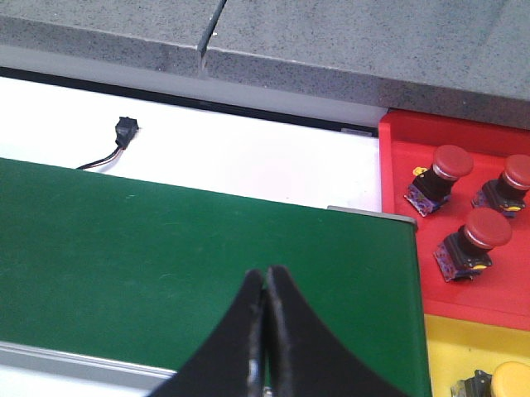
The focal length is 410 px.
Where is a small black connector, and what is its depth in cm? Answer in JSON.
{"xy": [127, 126], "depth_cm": 47.7}
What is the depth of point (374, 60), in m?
0.452
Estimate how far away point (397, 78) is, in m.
0.435
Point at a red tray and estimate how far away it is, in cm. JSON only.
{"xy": [495, 299], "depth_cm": 38.6}
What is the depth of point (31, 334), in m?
0.273
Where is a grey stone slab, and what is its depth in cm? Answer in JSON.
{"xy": [450, 58], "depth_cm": 46.6}
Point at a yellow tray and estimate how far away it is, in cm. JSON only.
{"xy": [462, 346], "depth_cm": 35.7}
